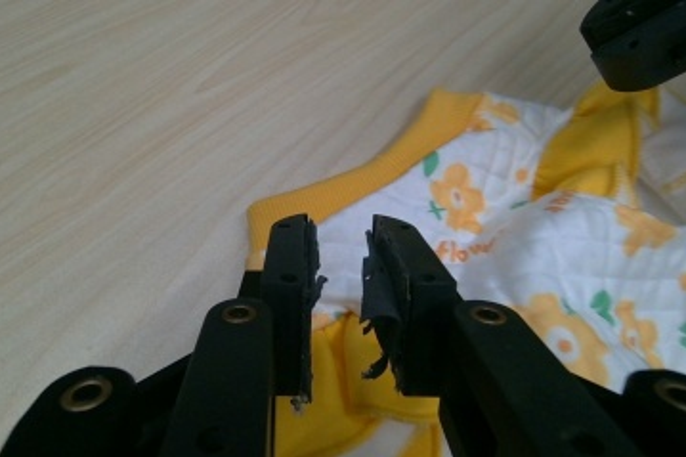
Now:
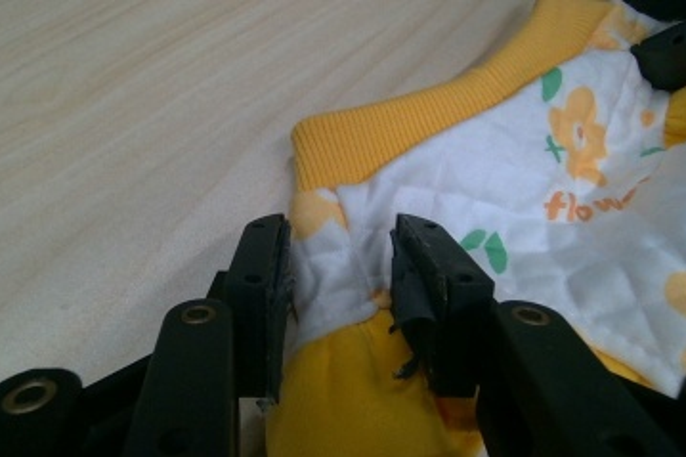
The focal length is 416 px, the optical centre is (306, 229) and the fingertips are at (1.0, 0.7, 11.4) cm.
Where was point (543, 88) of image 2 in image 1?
[424, 168]
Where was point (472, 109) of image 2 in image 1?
[374, 186]
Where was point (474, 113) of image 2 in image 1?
[375, 189]
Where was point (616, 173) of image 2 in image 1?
[490, 222]
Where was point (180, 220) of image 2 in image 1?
[170, 281]
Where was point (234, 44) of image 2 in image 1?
[207, 142]
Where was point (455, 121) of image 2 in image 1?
[361, 196]
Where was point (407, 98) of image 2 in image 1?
[331, 180]
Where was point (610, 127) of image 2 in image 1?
[486, 188]
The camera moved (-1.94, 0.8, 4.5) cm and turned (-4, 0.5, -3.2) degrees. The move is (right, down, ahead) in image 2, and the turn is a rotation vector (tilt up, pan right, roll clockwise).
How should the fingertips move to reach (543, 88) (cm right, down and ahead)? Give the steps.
In image 1: (424, 168)
Lens distortion: small
Without the rotation = (424, 168) rotated by (4, -0.5, 3.2) degrees = (426, 145)
Disparity in x = 426 - 543 = -117 px
Pixels from centre = 426 - 306 = 120 px
Depth = (focal length × move right - pixels from centre × move ahead) / disparity = (416 × (-1.94) - 120 × 4.5) / (-117) = (-807.04 - 540) / (-117) = -1347.04 / (-117) = 11.5 cm
Right of the camera = (x - centre x) × depth / focal length = (543 - 306) × 11.5 / 416 = 6.6 cm
Down from the camera = (y - centre y) × depth / focal length = (88 - 229) × 11.5 / 416 = -3.9 cm
From the fingertips = (right, down, depth) - fingertips = (6.6, -3.9, 11.5) - (1.0, 0.7, 11.4) = (5.6, -4.6, 0.1) cm
Would closing now pinch that exact spot? no
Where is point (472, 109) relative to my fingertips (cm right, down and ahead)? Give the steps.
In image 1: (374, 186)
Lens distortion: small
Without the rotation = (374, 186) rotated by (4, -0.5, 3.2) degrees = (374, 160)
Disparity in x = 374 - 472 = -98 px
Pixels from centre = 374 - 306 = 68 px
Depth = (focal length × move right - pixels from centre × move ahead) / disparity = (416 × (-1.94) - 68 × 4.5) / (-98) = (-807.04 - 306) / (-98) = -1113.04 / (-98) = 11.4 cm
Right of the camera = (x - centre x) × depth / focal length = (472 - 306) × 11.4 / 416 = 4.5 cm
Down from the camera = (y - centre y) × depth / focal length = (109 - 229) × 11.4 / 416 = -3.3 cm
From the fingertips = (right, down, depth) - fingertips = (4.5, -3.3, 11.4) - (1.0, 0.7, 11.4) = (3.5, -4.0, 0.0) cm
Would closing now pinch that exact spot? no
